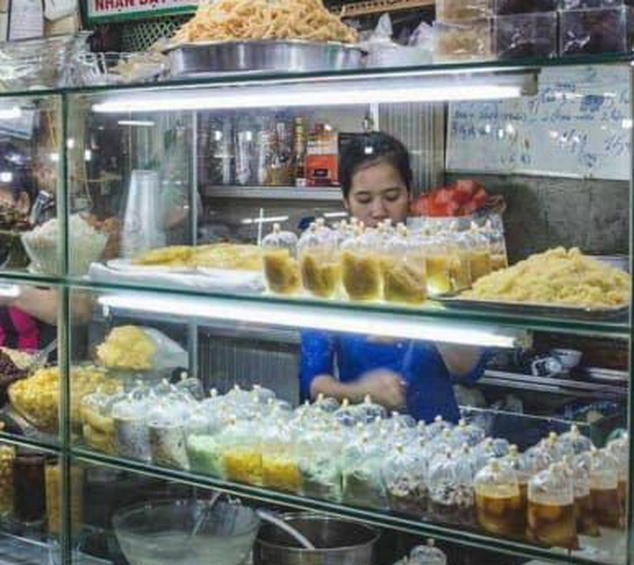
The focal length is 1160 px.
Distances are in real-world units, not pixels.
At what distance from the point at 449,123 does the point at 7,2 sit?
12.5 ft

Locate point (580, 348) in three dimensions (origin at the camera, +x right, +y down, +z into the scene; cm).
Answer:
(56, 14, 254)

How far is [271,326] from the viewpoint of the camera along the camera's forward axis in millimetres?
2990

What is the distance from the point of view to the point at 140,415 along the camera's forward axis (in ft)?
9.63

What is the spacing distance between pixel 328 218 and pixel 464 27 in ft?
2.91

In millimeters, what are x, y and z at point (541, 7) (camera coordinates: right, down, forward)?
(437, -539, 2305)

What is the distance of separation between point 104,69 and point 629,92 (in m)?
1.64

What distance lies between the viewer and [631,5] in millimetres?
2269

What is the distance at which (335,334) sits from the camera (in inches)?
118

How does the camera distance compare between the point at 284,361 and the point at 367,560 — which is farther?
the point at 284,361

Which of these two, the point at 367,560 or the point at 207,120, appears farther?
the point at 207,120

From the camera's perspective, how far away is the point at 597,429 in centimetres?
254

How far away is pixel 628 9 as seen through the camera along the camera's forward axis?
7.40 ft

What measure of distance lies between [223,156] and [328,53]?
1.26m

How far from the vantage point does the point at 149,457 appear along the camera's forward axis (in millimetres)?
2923

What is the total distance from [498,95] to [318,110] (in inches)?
39.4

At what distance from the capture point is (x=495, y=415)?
114 inches

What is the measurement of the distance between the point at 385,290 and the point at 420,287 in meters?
0.08

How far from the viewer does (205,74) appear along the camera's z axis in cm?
275

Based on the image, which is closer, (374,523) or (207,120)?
(374,523)

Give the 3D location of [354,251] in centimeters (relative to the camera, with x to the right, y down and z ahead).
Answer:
(8, -7, 258)
